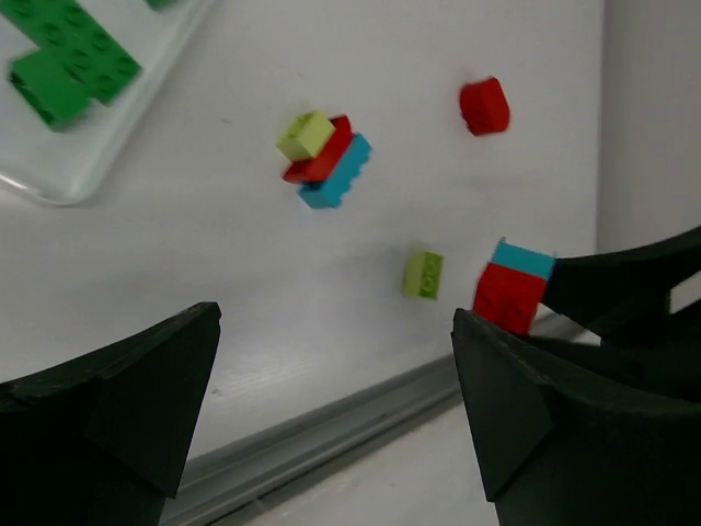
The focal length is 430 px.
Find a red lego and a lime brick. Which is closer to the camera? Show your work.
Red lego: at (483, 99), depth: about 45.0 cm
Lime brick: at (308, 134), depth: about 31.8 cm
Comparison: 31.8 < 45.0
Closer to the camera: lime brick
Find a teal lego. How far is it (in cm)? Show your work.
Pixel: (326, 194)
Opposite edges: (310, 206), (371, 146)
Size in pixels = sqrt((371 - 310)^2 + (206 - 146)^2) = 86 px
Real size: about 7.0 cm
Depth = focal length * real size / size in pixels = 430 * 7.0 / 86 = 35.0 cm
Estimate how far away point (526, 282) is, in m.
0.244
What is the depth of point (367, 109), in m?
0.383
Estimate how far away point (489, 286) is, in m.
0.248
